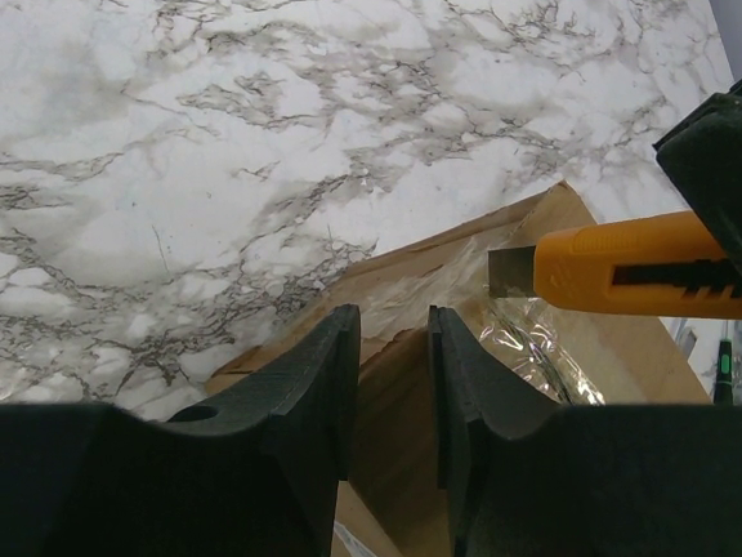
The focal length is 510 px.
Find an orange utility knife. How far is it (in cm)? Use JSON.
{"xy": [657, 264], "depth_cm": 11.0}
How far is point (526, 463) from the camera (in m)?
0.040
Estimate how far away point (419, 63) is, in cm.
43.0
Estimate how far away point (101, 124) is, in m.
0.305
